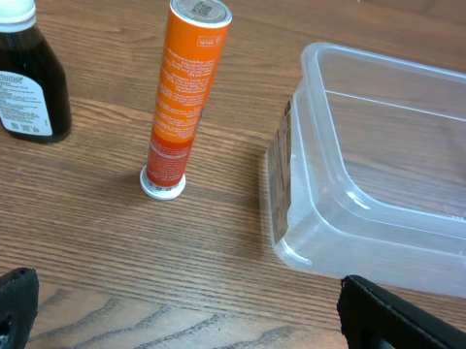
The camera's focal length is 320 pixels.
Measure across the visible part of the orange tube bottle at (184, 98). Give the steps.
Actual size ≈ 2.6 cm
Opposite edges: (156, 94), (205, 102)
Apparent size = √((205 - 156)² + (102 - 94)²) = 50 px
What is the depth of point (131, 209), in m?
0.23
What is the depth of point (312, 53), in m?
0.20
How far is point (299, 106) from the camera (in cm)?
20.3
